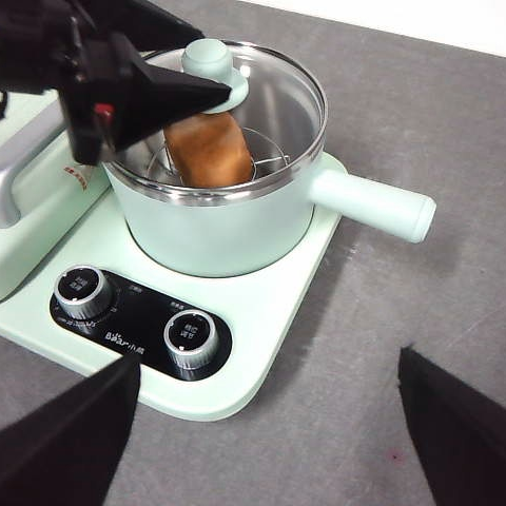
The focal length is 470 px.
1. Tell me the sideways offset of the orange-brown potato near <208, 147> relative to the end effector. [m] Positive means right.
-0.040
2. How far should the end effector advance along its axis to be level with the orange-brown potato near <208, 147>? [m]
0.215
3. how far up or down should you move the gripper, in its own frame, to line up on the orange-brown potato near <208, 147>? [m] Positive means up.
0.023
